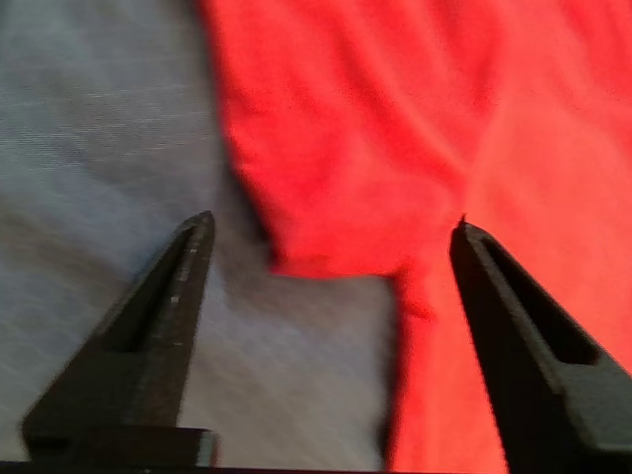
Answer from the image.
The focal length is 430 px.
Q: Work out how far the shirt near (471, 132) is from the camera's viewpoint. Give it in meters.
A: 0.178 m.
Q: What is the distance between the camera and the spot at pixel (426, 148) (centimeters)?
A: 16.2 cm.
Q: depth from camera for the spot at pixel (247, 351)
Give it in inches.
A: 4.9 in.
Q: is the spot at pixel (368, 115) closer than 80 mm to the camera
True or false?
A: False.
